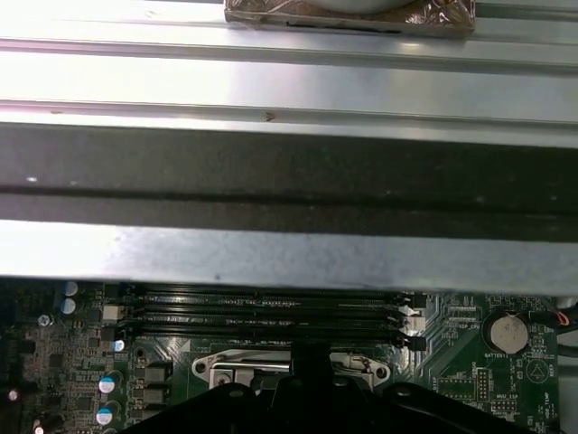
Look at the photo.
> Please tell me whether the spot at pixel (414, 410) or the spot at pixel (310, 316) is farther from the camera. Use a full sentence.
Comparing the spot at pixel (310, 316) and the spot at pixel (414, 410), the more distant object is the spot at pixel (310, 316).
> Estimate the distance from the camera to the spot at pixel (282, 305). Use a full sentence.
The spot at pixel (282, 305) is at a depth of 7.4 inches.
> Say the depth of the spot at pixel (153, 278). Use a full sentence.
The spot at pixel (153, 278) has a depth from the camera of 1.7 inches.
